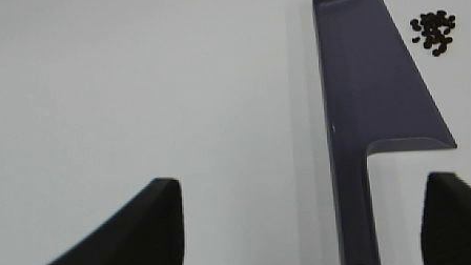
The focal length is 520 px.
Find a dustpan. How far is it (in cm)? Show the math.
Pixel: (376, 77)
Edges: (328, 158), (455, 143)
Apparent size = sqrt((455 - 328)^2 + (158 - 143)^2) = 128 px
Physical size ≈ 11.5 cm
Depth = focal length * physical size / apparent size = 520 * 11.5 / 128 = 46.7 cm
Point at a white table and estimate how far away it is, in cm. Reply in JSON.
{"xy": [124, 57], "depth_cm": 51.1}
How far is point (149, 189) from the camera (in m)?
0.109
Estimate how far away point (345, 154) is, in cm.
45.2
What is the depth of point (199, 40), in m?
0.527
